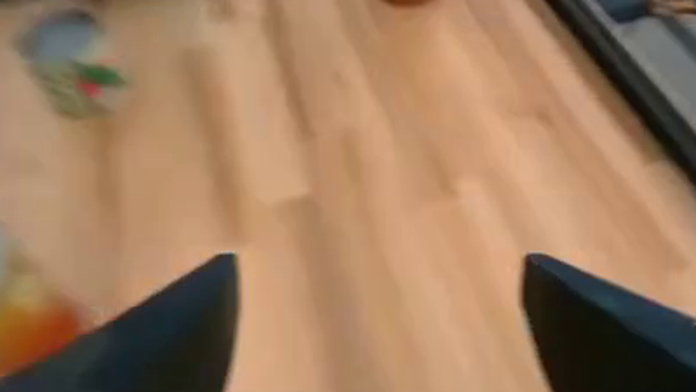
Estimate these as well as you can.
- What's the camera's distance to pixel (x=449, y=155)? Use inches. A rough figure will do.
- Roughly 17 inches.
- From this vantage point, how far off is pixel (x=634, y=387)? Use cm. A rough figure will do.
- Around 8 centimeters.
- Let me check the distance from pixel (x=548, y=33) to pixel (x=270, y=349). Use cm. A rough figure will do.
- Somewhere around 36 centimeters.
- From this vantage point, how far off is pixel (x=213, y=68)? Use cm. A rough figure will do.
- Roughly 48 centimeters from the viewpoint.
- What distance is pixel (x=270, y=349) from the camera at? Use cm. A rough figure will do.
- 34 centimeters.
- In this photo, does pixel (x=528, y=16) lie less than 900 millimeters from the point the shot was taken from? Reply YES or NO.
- YES.
